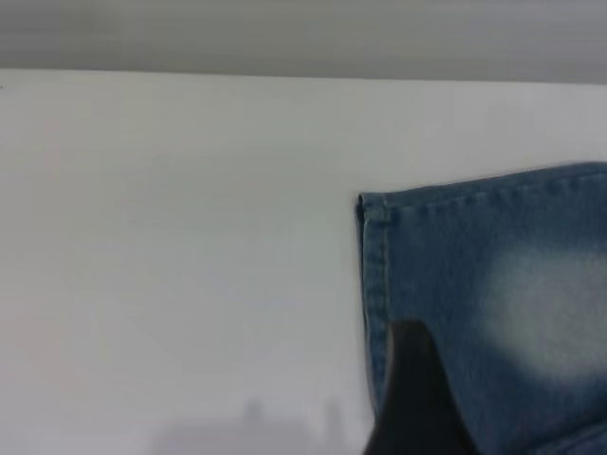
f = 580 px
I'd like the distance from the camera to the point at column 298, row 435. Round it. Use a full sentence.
The z-distance from the camera to the point at column 298, row 435 is 37 cm.
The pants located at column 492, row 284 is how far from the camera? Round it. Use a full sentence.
Along the camera's viewing axis, the pants located at column 492, row 284 is 42 cm out.
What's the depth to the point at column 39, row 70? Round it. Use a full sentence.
The point at column 39, row 70 is at a depth of 46 cm.
